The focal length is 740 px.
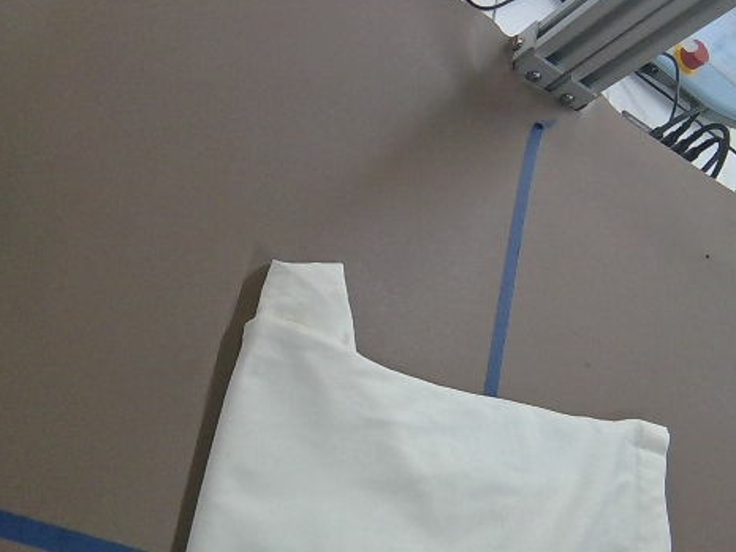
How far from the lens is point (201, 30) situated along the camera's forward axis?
0.409 metres

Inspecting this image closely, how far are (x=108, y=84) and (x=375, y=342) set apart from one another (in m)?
0.194

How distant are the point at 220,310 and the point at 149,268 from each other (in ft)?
0.133

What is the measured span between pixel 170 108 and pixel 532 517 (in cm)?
30.3

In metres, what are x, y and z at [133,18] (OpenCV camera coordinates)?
(-0.124, -0.137, 0.390)

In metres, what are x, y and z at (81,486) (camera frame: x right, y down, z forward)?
(-0.122, 0.090, 0.313)

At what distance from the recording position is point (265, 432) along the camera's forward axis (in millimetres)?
356

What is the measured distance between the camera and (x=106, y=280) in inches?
13.52

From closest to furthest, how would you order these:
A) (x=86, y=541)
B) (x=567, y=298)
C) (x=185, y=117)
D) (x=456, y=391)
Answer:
(x=86, y=541) < (x=185, y=117) < (x=456, y=391) < (x=567, y=298)

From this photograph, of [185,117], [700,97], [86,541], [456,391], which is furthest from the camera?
[700,97]

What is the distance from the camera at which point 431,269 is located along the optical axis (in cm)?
44.3

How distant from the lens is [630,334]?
51.6cm

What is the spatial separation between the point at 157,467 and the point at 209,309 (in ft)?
0.261

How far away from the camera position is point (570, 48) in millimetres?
502

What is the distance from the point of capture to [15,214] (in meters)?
0.331

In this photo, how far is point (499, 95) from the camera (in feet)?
1.695

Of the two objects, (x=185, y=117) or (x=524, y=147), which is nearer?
(x=185, y=117)

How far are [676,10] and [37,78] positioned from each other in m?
0.367

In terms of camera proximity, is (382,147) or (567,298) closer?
(382,147)

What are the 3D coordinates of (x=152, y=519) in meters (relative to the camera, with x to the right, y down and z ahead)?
(-0.095, 0.108, 0.324)

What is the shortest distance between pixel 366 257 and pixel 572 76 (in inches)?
8.59

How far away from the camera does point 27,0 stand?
1.190 feet

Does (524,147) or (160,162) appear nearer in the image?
(160,162)
